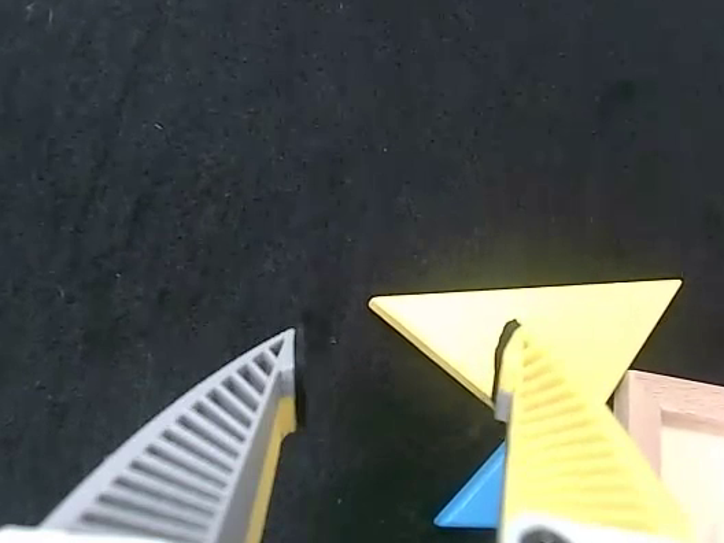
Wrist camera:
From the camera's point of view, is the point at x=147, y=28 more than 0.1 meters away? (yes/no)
yes
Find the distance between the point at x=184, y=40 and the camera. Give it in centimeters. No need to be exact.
19 centimeters, roughly.
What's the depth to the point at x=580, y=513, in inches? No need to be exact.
3 inches or so.
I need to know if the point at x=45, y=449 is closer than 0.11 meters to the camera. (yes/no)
no
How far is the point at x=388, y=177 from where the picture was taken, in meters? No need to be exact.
I'd say 0.18 meters.
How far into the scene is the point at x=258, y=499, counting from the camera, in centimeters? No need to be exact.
I'd estimate 10 centimeters.
